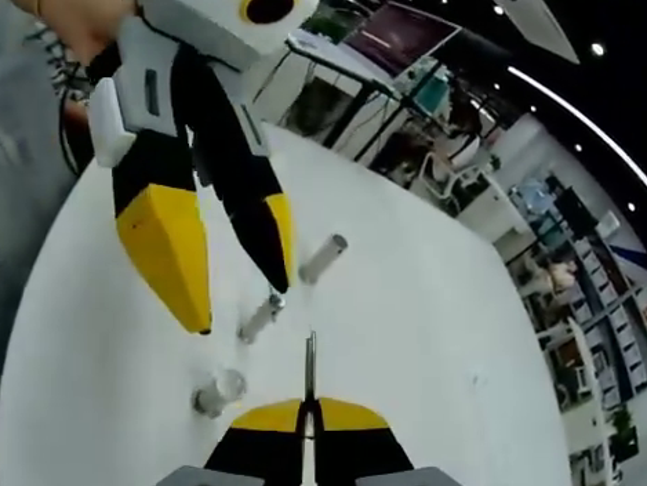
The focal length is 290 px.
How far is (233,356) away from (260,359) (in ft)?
0.079

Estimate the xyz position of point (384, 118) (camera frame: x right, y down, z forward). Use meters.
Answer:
(0.441, -0.898, 1.934)

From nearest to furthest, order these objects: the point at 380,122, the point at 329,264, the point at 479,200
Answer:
1. the point at 329,264
2. the point at 380,122
3. the point at 479,200

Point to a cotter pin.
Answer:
(312, 355)

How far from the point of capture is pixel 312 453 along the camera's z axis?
0.196m

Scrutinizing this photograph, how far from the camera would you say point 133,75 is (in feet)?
0.252

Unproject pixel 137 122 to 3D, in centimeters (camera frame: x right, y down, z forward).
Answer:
(-6.0, -4.2, 7.7)

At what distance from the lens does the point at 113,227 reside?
22.3cm

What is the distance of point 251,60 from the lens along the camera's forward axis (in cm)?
13.7

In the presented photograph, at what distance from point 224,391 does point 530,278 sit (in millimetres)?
4419

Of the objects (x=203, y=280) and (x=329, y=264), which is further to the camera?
(x=329, y=264)

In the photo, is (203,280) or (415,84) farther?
(415,84)

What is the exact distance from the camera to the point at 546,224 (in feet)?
10.207

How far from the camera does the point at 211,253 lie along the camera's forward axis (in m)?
0.273

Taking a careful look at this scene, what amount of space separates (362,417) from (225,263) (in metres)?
0.223

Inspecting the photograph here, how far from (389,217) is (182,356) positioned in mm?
455

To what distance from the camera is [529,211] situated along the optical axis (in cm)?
372.9

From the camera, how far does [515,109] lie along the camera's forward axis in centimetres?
467.7
